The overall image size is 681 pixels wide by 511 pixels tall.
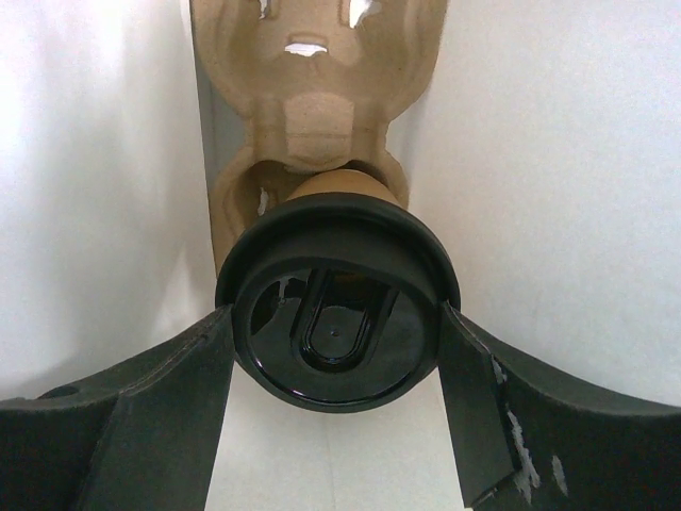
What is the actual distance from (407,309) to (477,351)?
36 millimetres

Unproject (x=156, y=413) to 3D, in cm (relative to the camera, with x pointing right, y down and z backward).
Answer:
(-3.7, 3.1, -8.3)

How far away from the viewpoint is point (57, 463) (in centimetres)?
5.6

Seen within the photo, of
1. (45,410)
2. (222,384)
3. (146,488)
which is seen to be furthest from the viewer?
(222,384)

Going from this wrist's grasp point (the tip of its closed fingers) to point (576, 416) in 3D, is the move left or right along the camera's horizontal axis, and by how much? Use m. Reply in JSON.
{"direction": "right", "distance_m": 0.035}

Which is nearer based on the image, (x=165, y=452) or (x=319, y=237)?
(x=165, y=452)

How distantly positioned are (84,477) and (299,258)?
0.075 meters

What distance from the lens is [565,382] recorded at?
80mm

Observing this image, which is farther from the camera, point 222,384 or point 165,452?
point 222,384

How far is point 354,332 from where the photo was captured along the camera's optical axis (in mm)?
142

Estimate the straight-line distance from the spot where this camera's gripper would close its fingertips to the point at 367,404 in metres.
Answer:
0.036

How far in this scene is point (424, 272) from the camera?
0.454 feet

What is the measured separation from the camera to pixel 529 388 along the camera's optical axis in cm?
7.5

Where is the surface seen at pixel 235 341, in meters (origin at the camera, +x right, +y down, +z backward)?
(-0.036, 0.028, -0.143)

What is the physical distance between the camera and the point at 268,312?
13.8 cm

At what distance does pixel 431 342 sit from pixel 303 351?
44 millimetres

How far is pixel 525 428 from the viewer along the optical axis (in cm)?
7.6

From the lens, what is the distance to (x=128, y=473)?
0.072 m

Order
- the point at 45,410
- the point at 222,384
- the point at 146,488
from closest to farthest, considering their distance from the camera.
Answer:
the point at 45,410
the point at 146,488
the point at 222,384

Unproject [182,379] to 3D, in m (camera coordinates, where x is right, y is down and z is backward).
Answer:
(-0.036, 0.027, -0.095)

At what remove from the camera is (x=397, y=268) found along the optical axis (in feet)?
0.419

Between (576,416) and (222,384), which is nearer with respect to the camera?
(576,416)

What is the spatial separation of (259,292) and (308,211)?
3.0 centimetres

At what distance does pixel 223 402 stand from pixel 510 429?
83 millimetres

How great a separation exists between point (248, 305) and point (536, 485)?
0.092 meters

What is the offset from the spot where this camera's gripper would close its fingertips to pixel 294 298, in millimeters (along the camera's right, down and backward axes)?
(-14, -7, 14)

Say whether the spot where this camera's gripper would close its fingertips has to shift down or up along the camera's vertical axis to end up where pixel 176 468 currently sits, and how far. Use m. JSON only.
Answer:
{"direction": "down", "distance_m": 0.027}
